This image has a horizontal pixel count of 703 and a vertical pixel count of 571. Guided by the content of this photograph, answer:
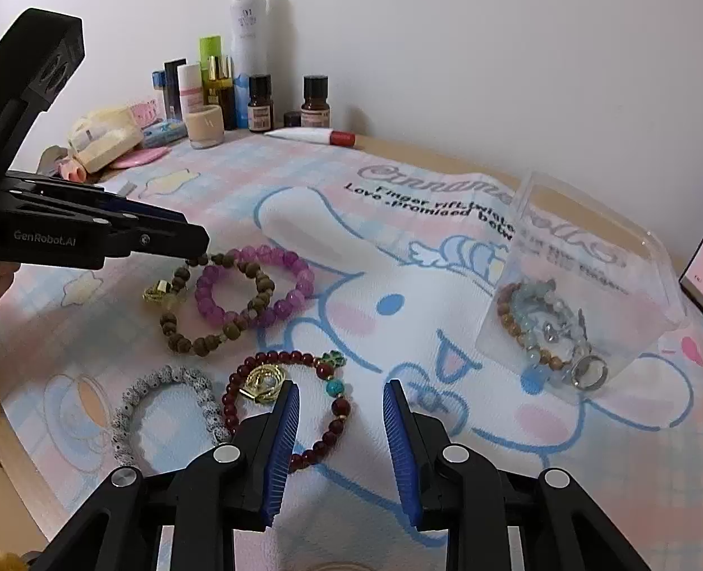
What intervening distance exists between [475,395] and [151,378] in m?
0.155

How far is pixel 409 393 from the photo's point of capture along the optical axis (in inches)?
5.65

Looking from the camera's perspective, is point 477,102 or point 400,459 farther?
point 477,102

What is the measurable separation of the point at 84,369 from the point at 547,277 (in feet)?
0.997

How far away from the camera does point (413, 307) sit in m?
0.187

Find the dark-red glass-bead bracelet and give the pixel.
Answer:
[336, 429]

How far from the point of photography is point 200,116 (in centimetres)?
35.2

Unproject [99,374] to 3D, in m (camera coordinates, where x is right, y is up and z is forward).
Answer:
(-0.132, -0.045, 0.140)

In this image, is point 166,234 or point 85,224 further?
point 166,234

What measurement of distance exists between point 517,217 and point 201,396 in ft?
0.913

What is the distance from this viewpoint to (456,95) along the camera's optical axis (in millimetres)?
365

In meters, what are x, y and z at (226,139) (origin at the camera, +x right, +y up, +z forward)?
(-0.161, 0.193, 0.403)

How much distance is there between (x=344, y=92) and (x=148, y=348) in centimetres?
41.4

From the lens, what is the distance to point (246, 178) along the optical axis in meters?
0.308

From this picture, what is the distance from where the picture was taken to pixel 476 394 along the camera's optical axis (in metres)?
0.151

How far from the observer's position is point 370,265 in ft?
0.721

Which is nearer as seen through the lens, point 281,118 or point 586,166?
point 586,166

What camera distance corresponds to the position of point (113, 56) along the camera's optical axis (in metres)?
0.498
